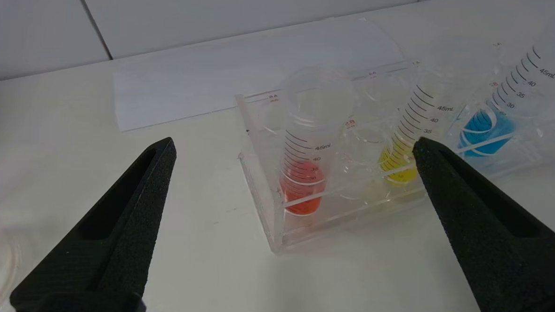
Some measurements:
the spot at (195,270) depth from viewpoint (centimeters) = 20.5
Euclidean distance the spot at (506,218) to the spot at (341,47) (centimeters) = 29.9
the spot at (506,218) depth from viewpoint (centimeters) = 8.3
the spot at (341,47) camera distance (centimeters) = 34.7
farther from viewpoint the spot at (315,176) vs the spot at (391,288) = spot at (391,288)
